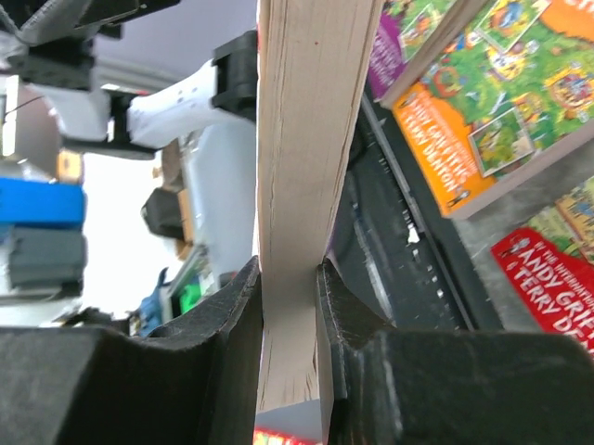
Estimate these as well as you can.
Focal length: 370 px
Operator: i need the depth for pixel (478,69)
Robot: approx. 283 millimetres
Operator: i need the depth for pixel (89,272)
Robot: approx. 2128 millimetres
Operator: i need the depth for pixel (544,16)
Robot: approx. 245 millimetres
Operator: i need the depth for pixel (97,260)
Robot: approx. 2174 millimetres
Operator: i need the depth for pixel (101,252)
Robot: approx. 2203 millimetres
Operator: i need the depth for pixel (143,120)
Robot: approx. 485 millimetres
